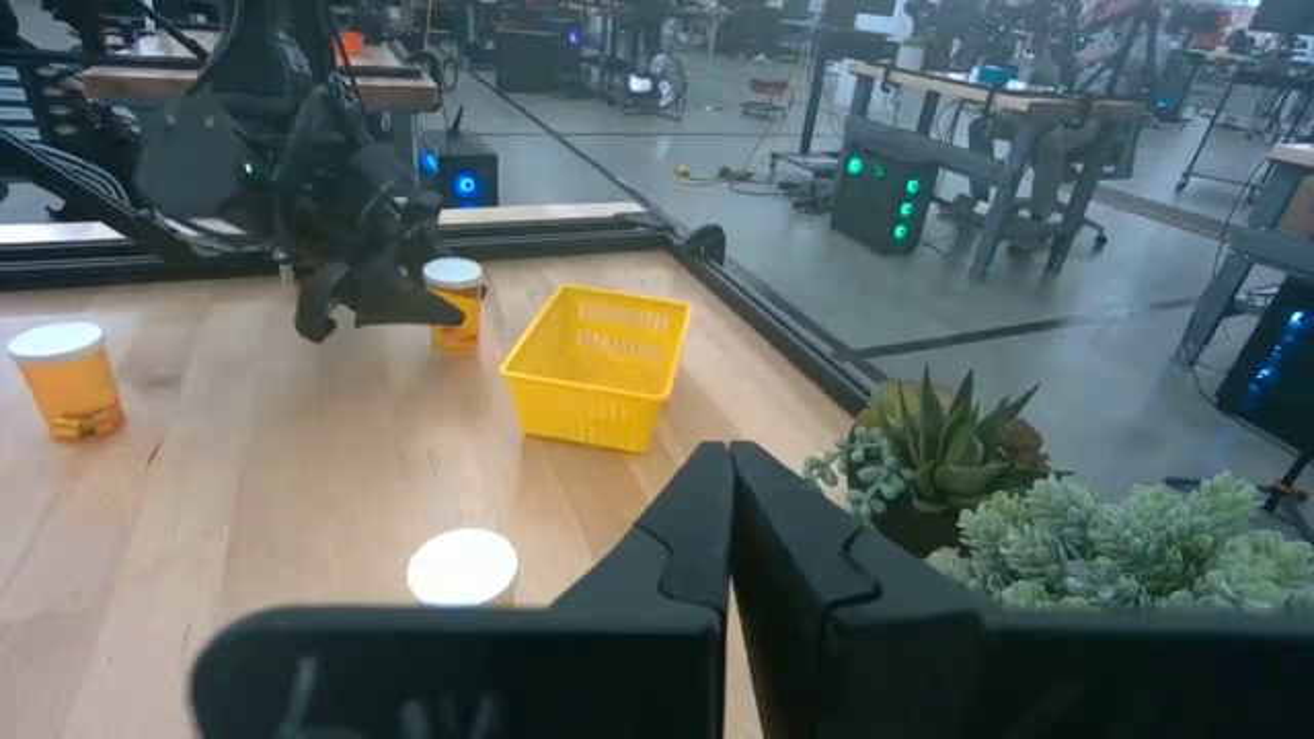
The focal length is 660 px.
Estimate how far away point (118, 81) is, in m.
1.377
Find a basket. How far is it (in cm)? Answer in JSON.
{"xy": [563, 391], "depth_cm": 43.6}
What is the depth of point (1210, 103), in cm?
438.9
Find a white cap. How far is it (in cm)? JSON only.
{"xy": [462, 565], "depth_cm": 27.6}
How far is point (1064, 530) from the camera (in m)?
0.252
